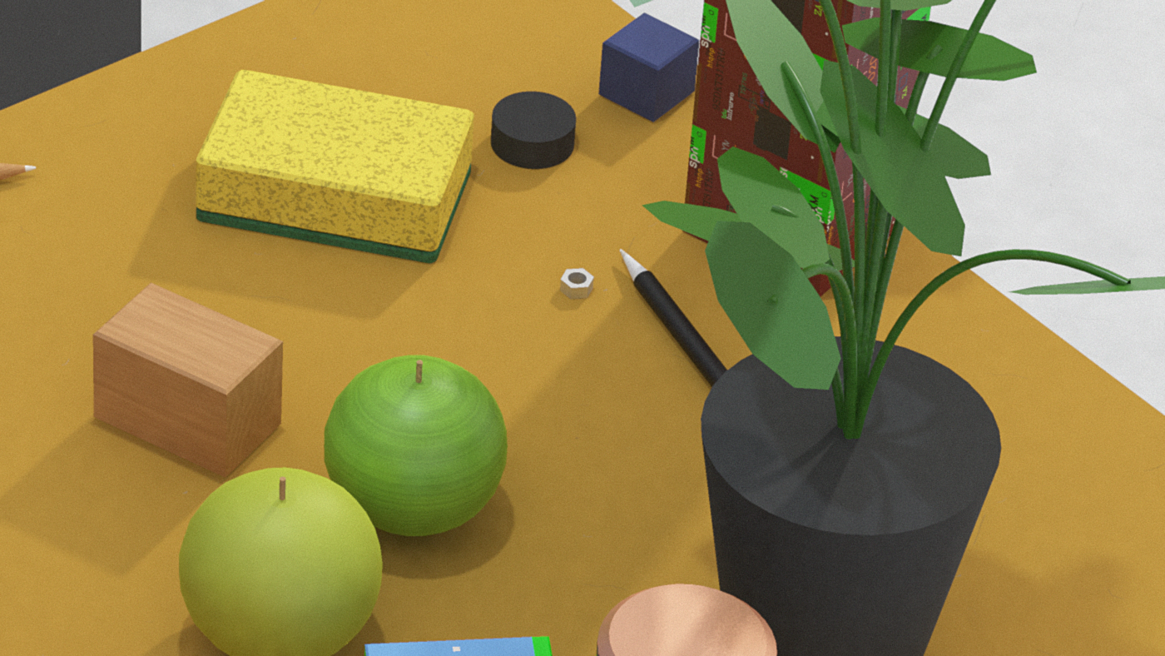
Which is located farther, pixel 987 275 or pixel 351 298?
pixel 987 275

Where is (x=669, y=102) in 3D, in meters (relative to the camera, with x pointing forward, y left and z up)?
(2.121, -0.040, 0.104)

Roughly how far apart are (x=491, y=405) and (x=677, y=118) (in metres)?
0.294

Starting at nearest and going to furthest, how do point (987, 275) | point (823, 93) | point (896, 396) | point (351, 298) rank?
1. point (823, 93)
2. point (896, 396)
3. point (351, 298)
4. point (987, 275)

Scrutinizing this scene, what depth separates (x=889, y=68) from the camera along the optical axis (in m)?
1.709

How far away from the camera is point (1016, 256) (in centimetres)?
168.8

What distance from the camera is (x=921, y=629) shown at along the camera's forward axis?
71.59 inches

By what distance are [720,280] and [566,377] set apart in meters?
0.321

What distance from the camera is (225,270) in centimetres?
201.7

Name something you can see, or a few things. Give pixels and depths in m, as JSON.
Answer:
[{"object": "pen", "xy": [675, 321], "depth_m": 1.994}]

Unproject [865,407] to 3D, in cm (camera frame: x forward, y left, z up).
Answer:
(178.1, -11.0, -3.1)

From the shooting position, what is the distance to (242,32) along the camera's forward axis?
2.153 meters

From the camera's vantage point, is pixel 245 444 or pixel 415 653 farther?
pixel 245 444

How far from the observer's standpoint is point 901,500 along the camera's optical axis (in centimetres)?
176.6

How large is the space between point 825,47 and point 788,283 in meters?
0.314

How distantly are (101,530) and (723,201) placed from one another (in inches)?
13.01

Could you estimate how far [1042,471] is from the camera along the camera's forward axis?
1946 mm

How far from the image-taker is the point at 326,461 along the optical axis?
1874 millimetres
